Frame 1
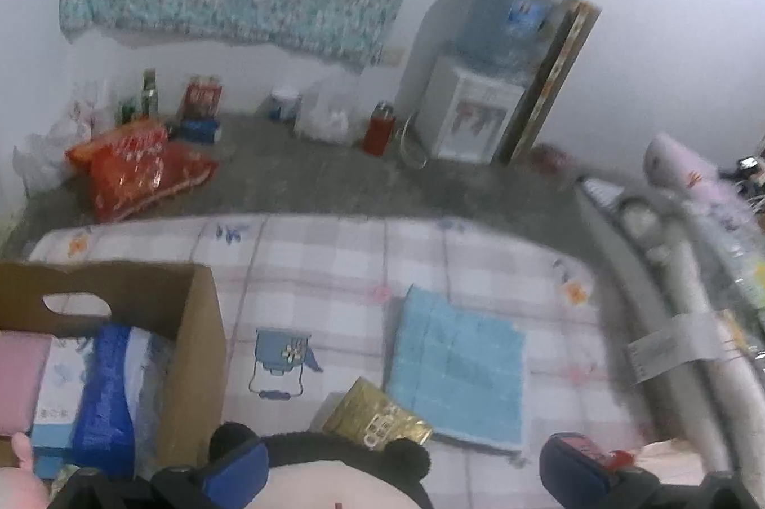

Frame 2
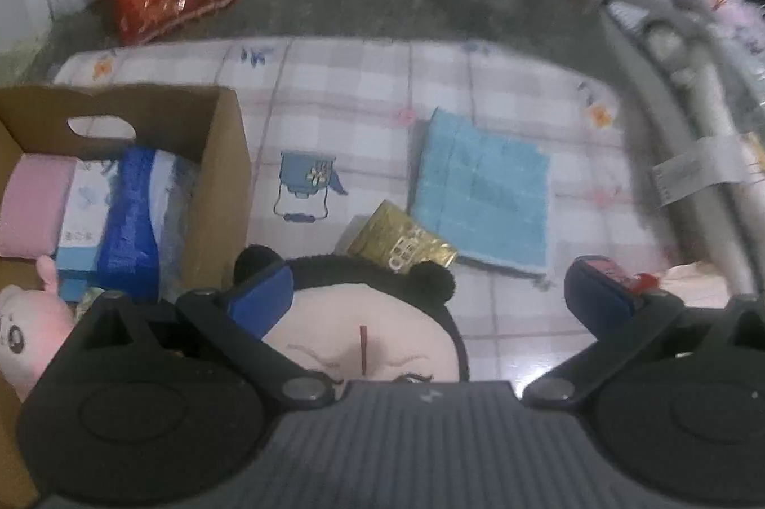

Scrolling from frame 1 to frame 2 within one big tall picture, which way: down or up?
down
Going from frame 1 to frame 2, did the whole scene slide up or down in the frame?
up
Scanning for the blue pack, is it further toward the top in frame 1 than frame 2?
no
